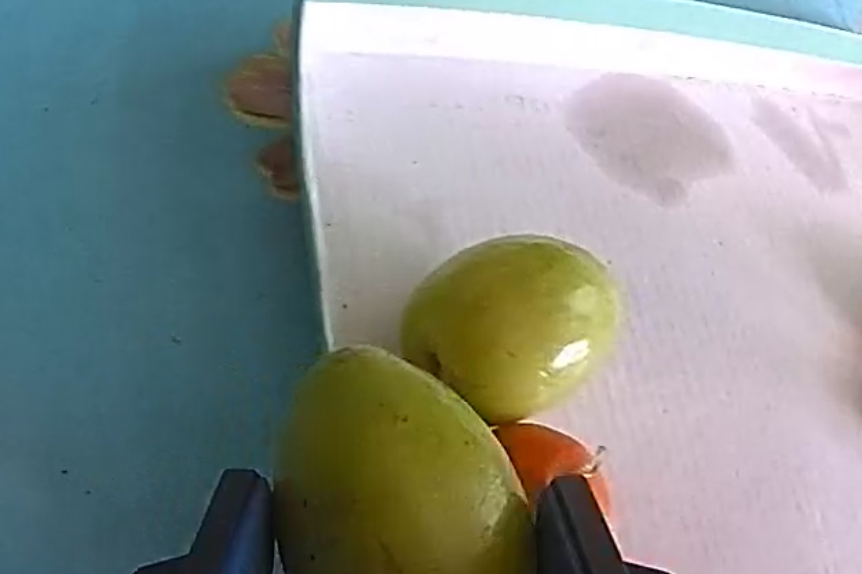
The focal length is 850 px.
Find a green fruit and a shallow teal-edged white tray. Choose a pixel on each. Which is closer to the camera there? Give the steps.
Green fruit: at (398, 508), depth ≈ 11.0 cm
Shallow teal-edged white tray: at (774, 186), depth ≈ 25.8 cm
Compare the depths: 11.0 < 25.8
Closer: green fruit
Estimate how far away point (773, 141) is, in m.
0.270
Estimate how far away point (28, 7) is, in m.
0.223
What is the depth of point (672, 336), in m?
0.218
